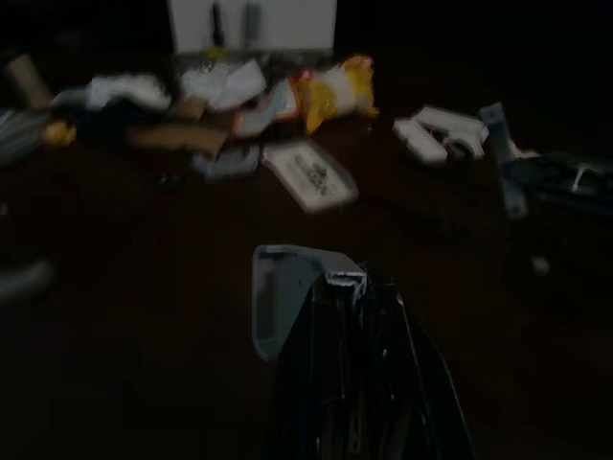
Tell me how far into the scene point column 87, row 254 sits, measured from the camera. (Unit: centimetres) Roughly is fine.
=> 27 cm, roughly.
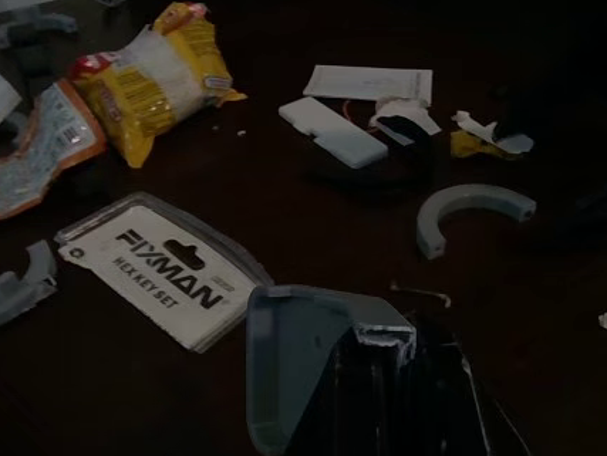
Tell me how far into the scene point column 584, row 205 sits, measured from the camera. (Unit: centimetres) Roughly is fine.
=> 25 cm, roughly.
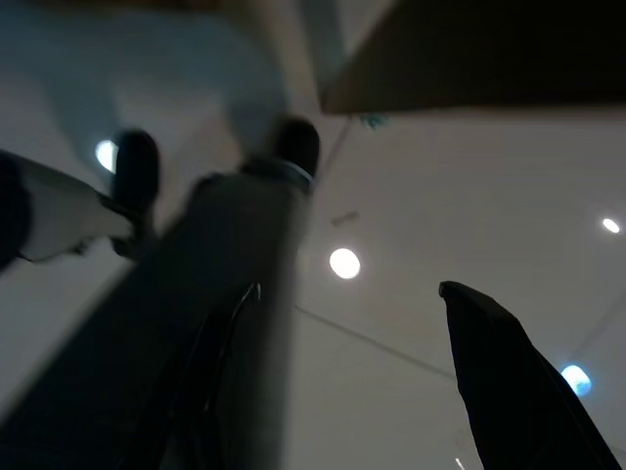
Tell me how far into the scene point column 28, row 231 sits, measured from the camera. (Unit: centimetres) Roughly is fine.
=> 33 cm, roughly.
